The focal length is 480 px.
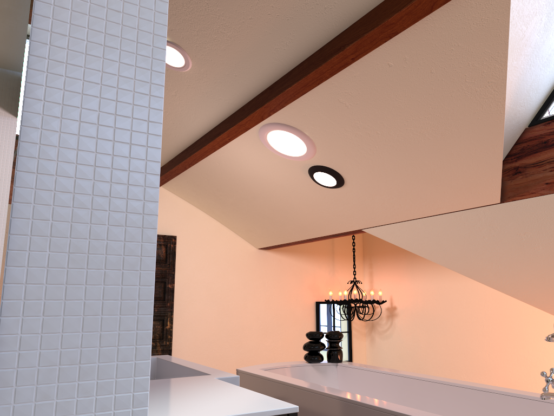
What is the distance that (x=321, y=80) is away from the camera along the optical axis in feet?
7.14

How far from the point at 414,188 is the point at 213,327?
2.38 metres

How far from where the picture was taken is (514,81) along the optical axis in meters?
2.11

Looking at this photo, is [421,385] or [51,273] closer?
[51,273]

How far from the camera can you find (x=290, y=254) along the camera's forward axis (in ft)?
15.9

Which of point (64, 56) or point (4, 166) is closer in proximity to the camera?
point (4, 166)

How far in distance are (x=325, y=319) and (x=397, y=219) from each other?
218 centimetres

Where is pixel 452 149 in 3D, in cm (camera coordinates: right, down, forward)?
(84, -37, 230)

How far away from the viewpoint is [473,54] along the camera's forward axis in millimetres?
1801

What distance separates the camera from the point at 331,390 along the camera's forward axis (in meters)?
2.20

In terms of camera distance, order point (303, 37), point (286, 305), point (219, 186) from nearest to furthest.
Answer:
point (303, 37), point (219, 186), point (286, 305)

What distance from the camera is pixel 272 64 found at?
7.45 feet

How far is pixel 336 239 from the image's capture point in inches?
204

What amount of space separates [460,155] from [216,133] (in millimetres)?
1427

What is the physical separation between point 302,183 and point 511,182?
1.28m

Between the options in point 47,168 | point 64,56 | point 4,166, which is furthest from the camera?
point 64,56

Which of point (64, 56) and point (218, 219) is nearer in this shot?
point (64, 56)

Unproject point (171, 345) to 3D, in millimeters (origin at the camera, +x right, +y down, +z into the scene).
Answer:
(-886, 993, 4036)

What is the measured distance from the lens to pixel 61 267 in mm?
547

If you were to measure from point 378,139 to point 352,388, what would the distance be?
1.58 meters

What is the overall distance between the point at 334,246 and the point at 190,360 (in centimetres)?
193

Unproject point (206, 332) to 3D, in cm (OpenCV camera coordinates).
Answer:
(-63, 94, 427)

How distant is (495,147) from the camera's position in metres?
2.16
